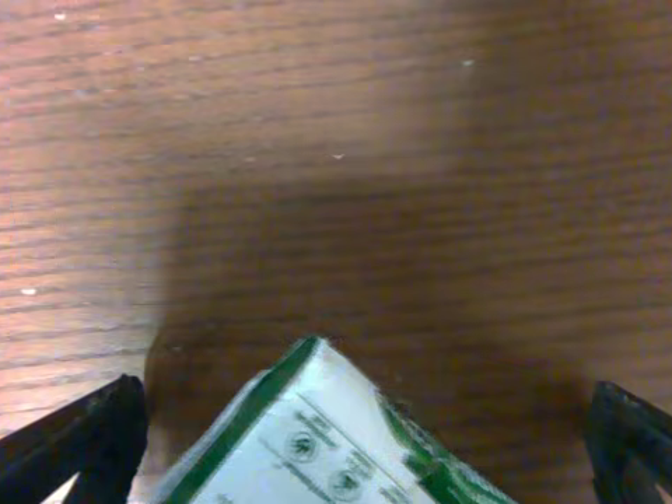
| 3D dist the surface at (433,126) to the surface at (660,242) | 5.4 cm |
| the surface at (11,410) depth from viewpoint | 10.3 cm |
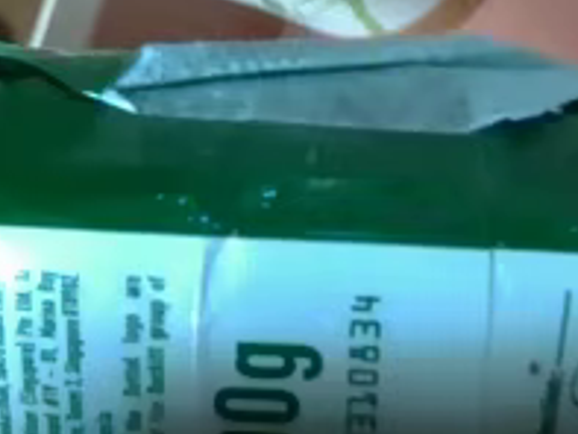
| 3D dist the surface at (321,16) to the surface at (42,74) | 12.1 cm |
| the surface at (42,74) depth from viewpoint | 6.5 cm |
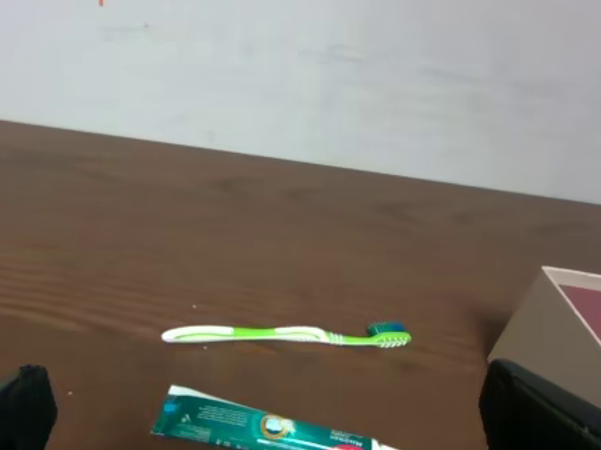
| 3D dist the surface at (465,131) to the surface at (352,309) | 34.2 cm |
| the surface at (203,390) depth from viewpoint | 28.3 cm |
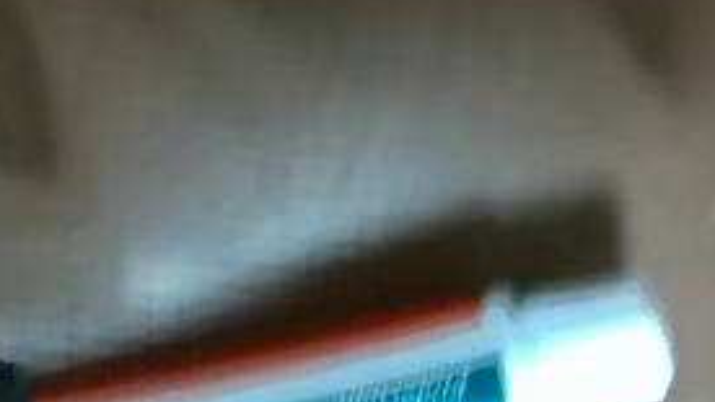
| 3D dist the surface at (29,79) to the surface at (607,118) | 8.4 cm |
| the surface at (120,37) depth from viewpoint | 11.6 cm |
